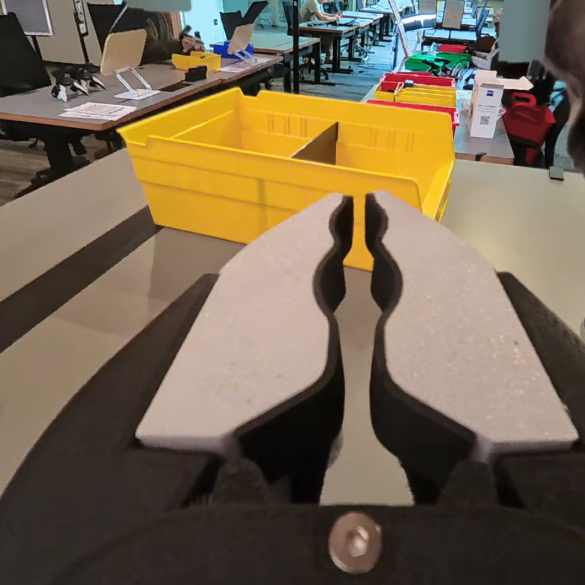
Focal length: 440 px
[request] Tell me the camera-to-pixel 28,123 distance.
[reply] It's 237.5 centimetres away.
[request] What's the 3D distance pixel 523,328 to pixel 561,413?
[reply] Just about 1.7 centimetres.
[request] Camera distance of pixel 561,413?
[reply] It's about 6.4 centimetres away.
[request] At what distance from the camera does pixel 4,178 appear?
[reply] It's about 343.8 centimetres away.
